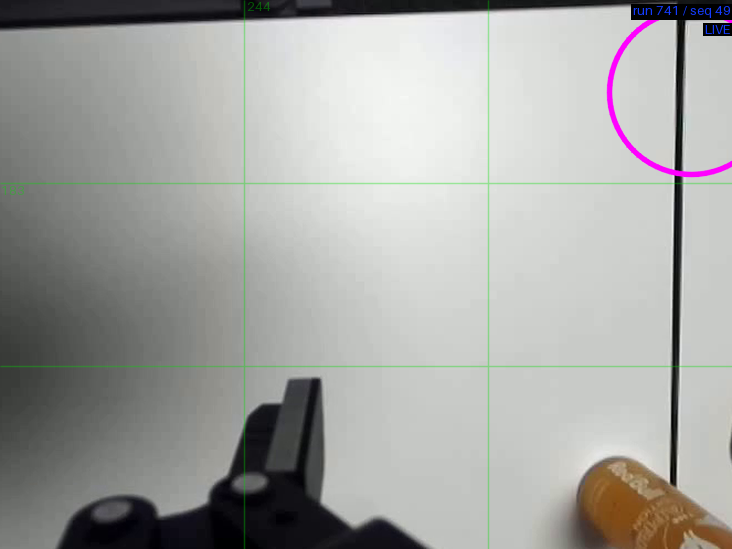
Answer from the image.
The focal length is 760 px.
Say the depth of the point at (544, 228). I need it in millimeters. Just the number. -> 505
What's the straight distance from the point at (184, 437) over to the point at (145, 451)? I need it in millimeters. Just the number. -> 26
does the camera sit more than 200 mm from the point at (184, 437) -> Yes.
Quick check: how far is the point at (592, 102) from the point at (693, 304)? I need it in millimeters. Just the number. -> 162
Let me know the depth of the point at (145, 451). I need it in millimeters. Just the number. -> 479
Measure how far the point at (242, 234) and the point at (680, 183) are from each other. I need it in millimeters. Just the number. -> 299
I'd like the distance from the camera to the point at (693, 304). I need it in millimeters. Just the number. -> 533
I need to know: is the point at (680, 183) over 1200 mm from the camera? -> No.
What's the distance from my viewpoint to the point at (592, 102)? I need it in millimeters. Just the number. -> 499
